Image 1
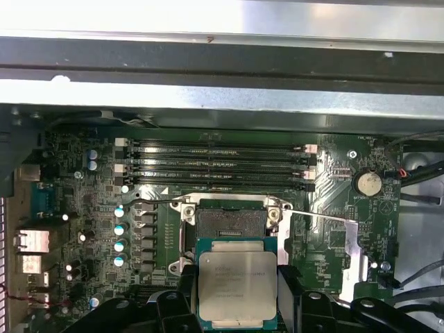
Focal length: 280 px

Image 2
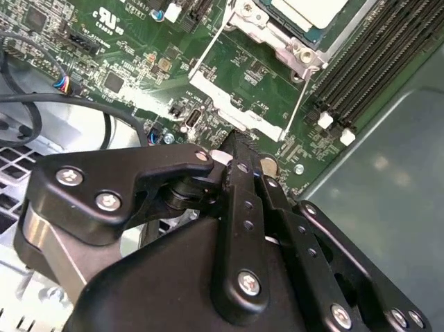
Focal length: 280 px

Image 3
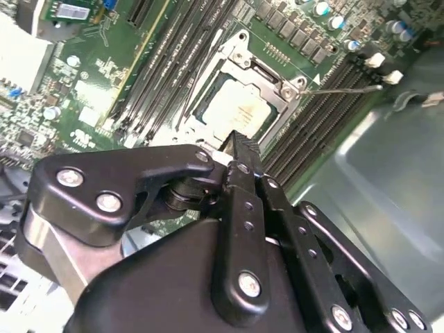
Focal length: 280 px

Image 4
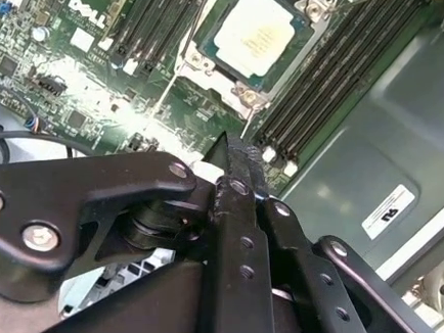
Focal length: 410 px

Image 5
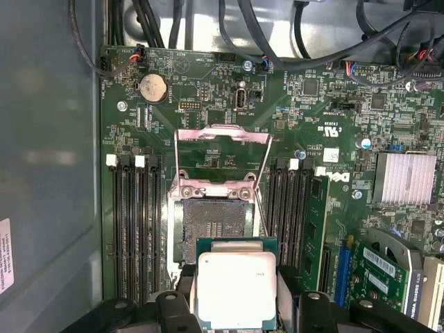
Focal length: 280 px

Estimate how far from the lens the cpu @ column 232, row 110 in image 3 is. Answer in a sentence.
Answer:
The camera is separated from the cpu @ column 232, row 110 in image 3 by 21.5 centimetres.
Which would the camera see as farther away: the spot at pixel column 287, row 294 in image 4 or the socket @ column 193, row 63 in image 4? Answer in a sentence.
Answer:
Between the spot at pixel column 287, row 294 in image 4 and the socket @ column 193, row 63 in image 4, the object deeper in the scene is the socket @ column 193, row 63 in image 4.
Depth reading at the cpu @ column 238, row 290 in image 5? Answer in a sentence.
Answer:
From where the picture was taken, the cpu @ column 238, row 290 in image 5 is about 14.9 centimetres away.
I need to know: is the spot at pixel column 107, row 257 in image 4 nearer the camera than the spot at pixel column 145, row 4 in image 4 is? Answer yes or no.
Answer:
yes
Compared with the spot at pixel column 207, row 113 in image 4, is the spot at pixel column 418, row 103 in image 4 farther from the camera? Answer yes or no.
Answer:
no
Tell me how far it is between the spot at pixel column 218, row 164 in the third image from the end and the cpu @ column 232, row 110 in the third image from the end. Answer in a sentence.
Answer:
In the real scene, the spot at pixel column 218, row 164 in the third image from the end and the cpu @ column 232, row 110 in the third image from the end are separated by 9.4 centimetres, point to point.
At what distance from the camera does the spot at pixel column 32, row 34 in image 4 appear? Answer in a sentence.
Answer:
The range from the camera to the spot at pixel column 32, row 34 in image 4 is 27.7 centimetres.
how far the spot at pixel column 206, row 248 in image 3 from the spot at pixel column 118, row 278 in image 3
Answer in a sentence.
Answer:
Measured in 3D, the distance from the spot at pixel column 206, row 248 in image 3 to the spot at pixel column 118, row 278 in image 3 is 2.7 centimetres.
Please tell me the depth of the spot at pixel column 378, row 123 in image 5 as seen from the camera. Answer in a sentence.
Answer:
The spot at pixel column 378, row 123 in image 5 lies at roughly 22.8 centimetres from the camera.
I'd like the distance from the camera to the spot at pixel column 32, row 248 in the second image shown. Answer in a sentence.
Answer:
The z-distance from the camera to the spot at pixel column 32, row 248 in the second image shown is 7.7 centimetres.
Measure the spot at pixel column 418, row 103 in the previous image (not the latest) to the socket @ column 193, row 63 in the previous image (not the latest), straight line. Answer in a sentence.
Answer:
The real-world distance between the spot at pixel column 418, row 103 in the previous image (not the latest) and the socket @ column 193, row 63 in the previous image (not the latest) is approximately 14.5 centimetres.
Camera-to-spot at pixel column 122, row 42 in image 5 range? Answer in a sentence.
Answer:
The spot at pixel column 122, row 42 in image 5 has a depth from the camera of 21.7 centimetres.
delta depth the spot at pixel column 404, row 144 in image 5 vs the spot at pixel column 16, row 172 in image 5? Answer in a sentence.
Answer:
Depth-wise, the spot at pixel column 404, row 144 in image 5 exceeds the spot at pixel column 16, row 172 in image 5 by 11.5 centimetres.
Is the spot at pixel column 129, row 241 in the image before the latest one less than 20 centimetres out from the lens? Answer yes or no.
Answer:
yes
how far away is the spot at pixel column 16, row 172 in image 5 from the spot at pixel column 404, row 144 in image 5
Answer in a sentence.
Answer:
The spot at pixel column 16, row 172 in image 5 lies at a distance from the spot at pixel column 404, row 144 in image 5 of about 27.2 centimetres.
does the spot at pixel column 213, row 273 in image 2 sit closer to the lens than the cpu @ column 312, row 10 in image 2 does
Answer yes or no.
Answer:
yes
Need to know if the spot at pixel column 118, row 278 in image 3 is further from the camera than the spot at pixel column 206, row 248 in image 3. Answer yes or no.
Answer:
no
